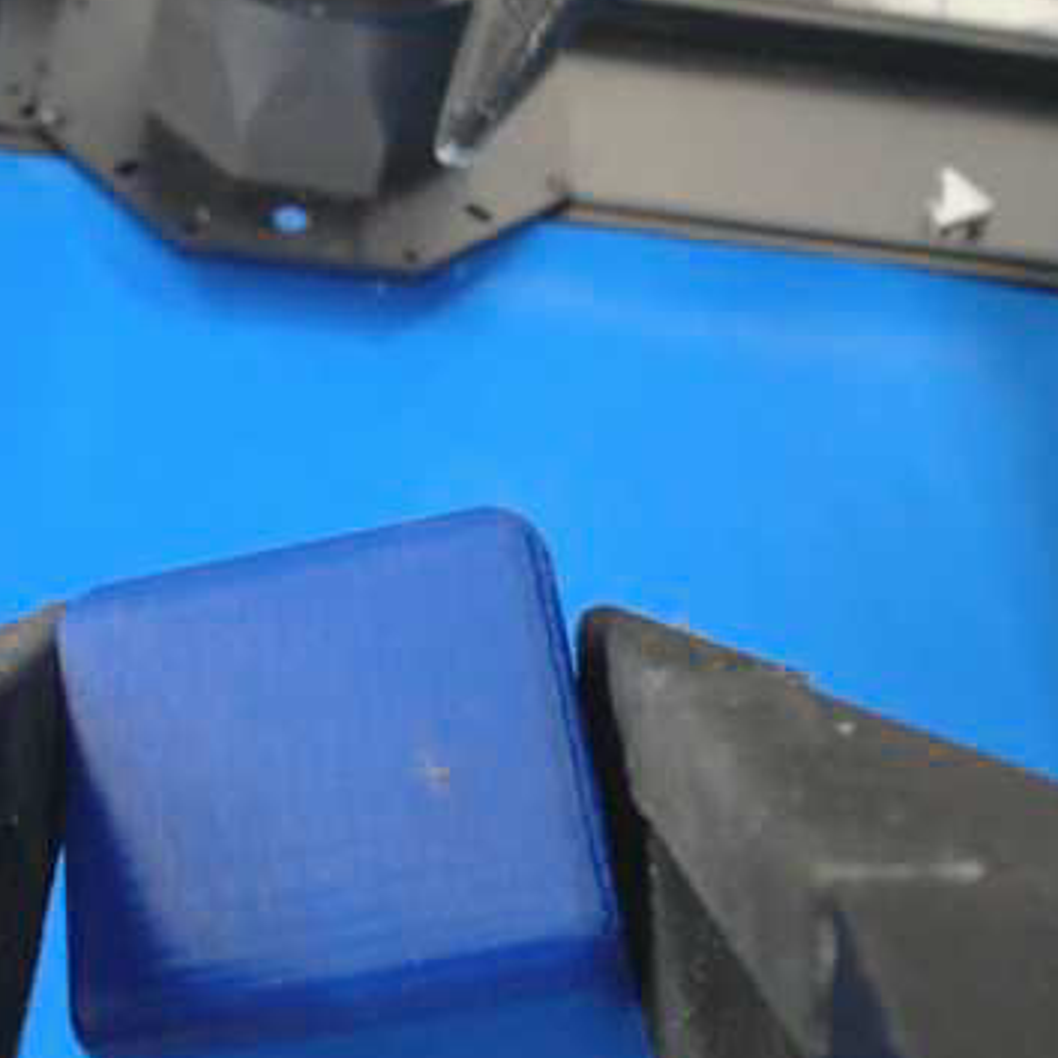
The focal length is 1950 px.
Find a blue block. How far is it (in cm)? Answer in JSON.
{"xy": [340, 828], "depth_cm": 13.0}
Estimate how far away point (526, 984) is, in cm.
12.4
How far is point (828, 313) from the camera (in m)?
0.704
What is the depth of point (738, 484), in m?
0.645
